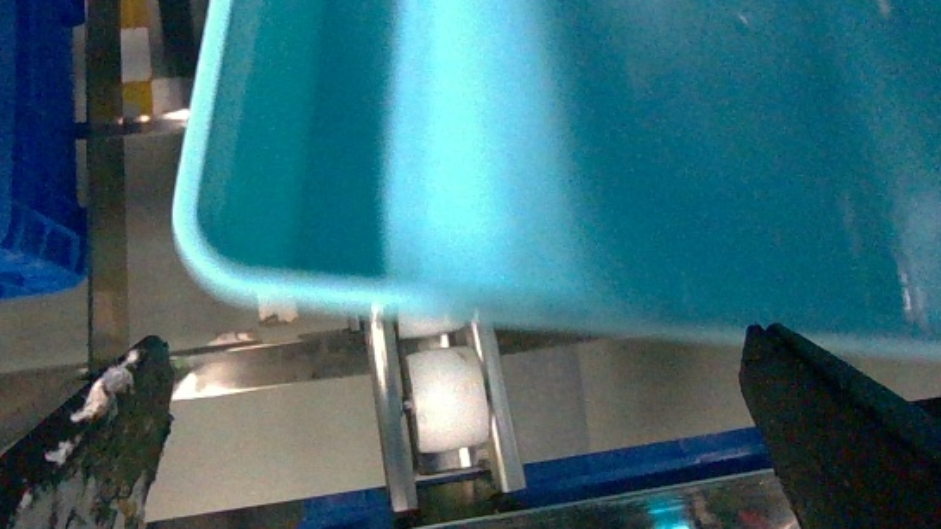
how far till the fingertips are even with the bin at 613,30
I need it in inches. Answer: 6.5
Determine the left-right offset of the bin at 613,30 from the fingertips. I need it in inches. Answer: 2.7 right
